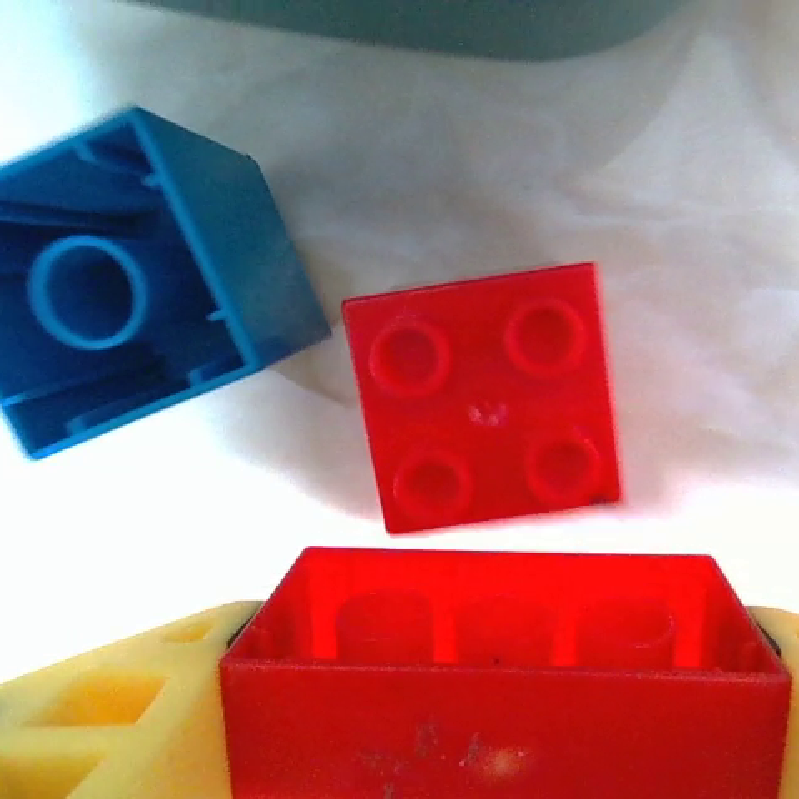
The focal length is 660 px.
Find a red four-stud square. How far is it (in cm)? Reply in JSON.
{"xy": [486, 397], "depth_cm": 8.1}
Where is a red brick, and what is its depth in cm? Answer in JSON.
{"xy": [503, 641], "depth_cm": 8.9}
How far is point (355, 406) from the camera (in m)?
0.121
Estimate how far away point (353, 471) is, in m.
0.123
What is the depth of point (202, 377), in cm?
7.7
